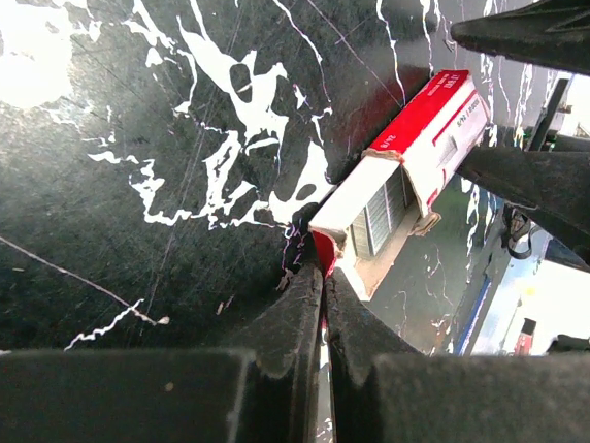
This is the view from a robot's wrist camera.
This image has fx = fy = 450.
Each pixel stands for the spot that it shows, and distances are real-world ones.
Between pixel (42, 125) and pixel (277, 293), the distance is 84 millimetres.
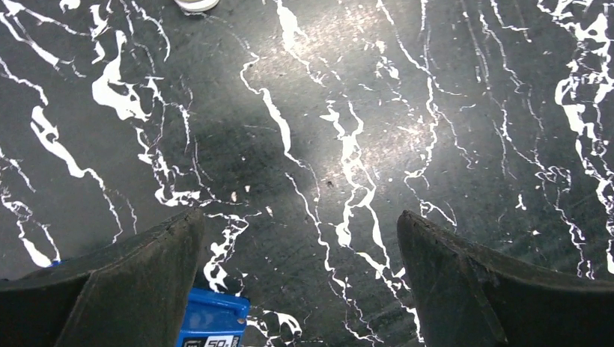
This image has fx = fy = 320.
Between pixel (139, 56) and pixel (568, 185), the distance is 362 millimetres.
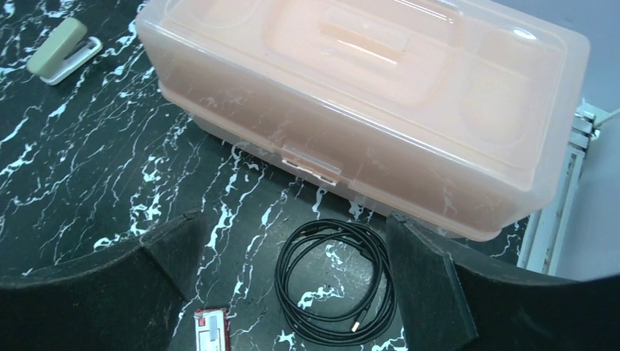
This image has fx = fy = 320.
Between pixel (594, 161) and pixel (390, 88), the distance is 442 millimetres.
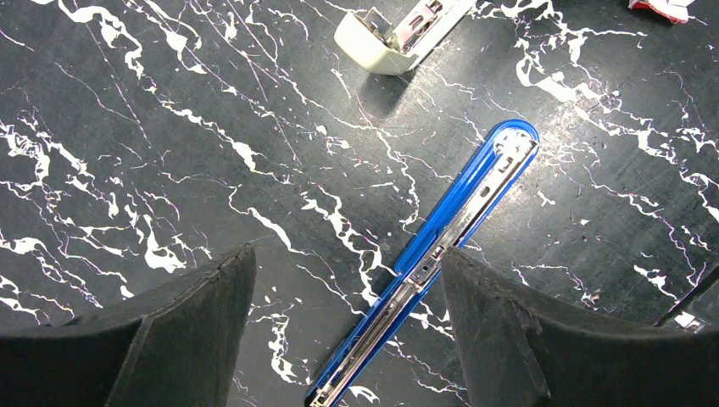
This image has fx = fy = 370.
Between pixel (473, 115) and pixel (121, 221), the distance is 319 millimetres.
